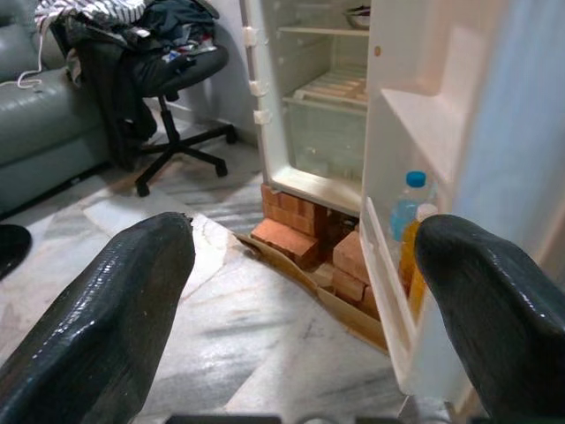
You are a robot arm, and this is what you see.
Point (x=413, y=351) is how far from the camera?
Approximately 40.6 centimetres

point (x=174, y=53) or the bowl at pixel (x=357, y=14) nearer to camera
The bowl at pixel (x=357, y=14)

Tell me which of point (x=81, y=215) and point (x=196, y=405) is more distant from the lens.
Point (x=81, y=215)

